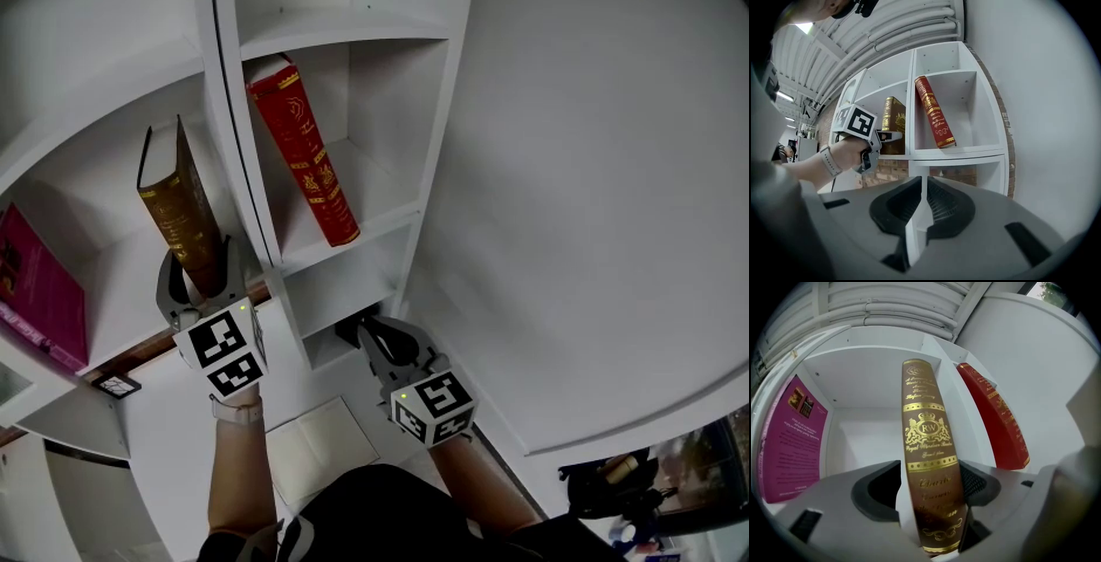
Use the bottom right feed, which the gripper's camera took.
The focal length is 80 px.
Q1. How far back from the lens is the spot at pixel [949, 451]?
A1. 6.6 cm

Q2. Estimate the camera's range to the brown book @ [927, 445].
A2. 6.2 cm

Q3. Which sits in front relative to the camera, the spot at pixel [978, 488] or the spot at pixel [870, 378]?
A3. The spot at pixel [978, 488]

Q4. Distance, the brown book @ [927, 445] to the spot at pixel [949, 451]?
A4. 2.0 cm

